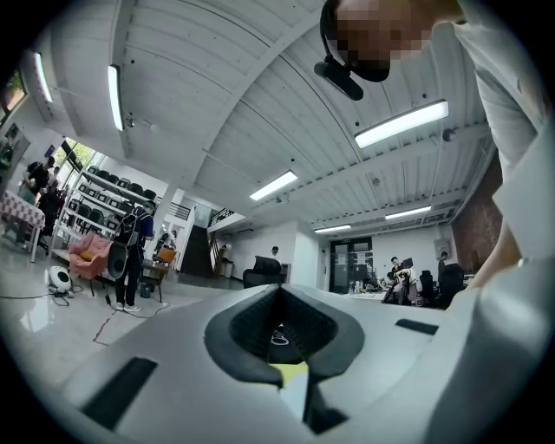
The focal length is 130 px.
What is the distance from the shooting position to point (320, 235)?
5099 millimetres

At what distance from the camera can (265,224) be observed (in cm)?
517.9

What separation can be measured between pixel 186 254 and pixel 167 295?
296.8 cm

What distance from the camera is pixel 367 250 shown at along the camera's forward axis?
4.279 meters

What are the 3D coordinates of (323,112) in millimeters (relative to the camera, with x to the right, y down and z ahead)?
(584, -1360, 1308)

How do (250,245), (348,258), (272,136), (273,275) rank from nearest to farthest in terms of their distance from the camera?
(273,275)
(272,136)
(348,258)
(250,245)

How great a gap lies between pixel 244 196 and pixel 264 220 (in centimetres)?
159.1

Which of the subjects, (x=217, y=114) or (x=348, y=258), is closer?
(x=217, y=114)

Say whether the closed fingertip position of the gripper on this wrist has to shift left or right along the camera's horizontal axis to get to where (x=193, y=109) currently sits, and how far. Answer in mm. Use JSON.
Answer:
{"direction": "left", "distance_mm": 1194}

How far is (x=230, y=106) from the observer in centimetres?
121.5

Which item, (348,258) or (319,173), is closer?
(319,173)

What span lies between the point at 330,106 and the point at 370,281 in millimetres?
3390

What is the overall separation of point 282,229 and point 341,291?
343.0 cm

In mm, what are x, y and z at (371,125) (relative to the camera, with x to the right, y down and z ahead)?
(1258, -1275, 1283)

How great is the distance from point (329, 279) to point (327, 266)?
0.541 meters

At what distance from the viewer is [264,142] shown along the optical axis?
188.6 cm

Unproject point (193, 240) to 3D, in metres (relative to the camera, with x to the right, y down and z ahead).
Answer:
(-4.066, 0.978, 5.714)

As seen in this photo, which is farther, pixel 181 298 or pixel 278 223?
pixel 278 223

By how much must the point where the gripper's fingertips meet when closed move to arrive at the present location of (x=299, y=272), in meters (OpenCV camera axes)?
(0.703, 1.605, 3.844)

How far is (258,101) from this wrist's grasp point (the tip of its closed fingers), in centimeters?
194.8

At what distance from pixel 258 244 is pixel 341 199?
3.452 metres

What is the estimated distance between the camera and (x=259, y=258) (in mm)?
1267

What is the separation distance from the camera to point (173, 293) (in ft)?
7.755

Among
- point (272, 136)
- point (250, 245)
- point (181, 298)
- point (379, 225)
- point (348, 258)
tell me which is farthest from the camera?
point (250, 245)

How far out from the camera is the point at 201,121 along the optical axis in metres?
1.527

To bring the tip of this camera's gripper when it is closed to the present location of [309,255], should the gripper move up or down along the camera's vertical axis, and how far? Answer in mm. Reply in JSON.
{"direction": "down", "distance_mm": 1164}

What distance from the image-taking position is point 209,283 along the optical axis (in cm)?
351.5
